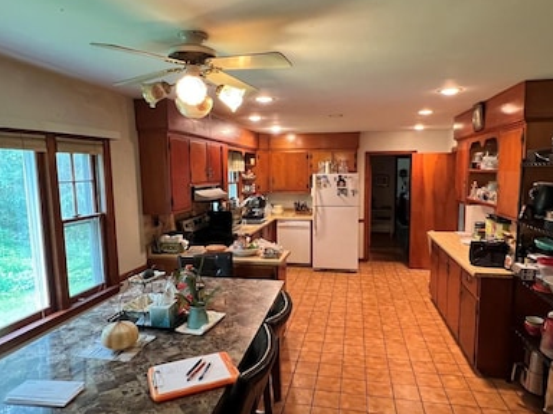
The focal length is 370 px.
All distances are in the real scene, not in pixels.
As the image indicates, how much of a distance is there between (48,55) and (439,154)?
5272mm

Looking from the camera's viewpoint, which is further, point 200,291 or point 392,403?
point 392,403

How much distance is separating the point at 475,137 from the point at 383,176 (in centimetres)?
512

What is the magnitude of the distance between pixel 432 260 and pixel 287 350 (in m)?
2.18

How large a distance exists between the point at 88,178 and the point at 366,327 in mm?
3000

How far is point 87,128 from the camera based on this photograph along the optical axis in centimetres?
279

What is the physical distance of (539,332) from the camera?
2528mm

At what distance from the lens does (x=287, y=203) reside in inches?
274

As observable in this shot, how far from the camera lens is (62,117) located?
2598 mm

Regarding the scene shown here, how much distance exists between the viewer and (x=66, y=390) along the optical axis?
54.3 inches

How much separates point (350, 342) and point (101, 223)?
2490 mm

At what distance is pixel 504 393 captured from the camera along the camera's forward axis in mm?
2664

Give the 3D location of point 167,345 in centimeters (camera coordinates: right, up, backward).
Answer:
(-52, -66, -175)

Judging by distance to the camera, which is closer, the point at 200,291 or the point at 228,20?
the point at 228,20

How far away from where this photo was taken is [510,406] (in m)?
2.52

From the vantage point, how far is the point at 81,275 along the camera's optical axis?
294 cm

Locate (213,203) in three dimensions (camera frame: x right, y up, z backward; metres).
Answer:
(-0.79, 0.04, -4.67)

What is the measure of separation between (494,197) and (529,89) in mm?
1171

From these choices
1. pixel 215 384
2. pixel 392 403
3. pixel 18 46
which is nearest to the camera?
pixel 215 384

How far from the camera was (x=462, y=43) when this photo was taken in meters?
1.93

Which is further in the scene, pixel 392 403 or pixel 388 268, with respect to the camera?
pixel 388 268

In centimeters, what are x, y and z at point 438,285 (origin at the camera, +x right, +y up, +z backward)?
(187, -91, -417)

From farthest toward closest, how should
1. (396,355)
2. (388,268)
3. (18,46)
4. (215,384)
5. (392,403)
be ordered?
(388,268), (396,355), (392,403), (18,46), (215,384)
